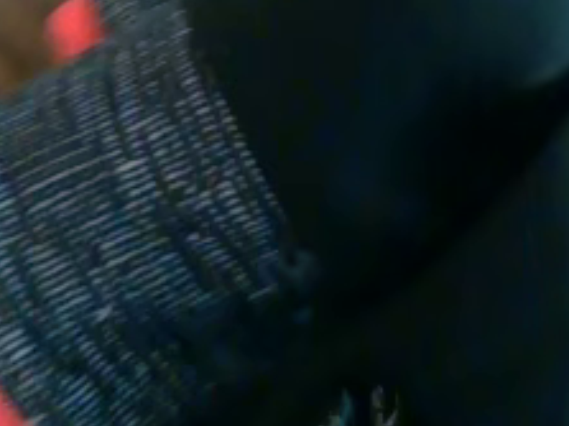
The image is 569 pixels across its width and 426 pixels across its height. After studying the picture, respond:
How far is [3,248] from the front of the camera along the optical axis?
115 millimetres

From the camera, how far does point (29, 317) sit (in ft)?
0.379

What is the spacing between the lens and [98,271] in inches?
4.64

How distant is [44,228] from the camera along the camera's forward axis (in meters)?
0.116

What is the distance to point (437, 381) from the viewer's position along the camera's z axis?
0.139 m
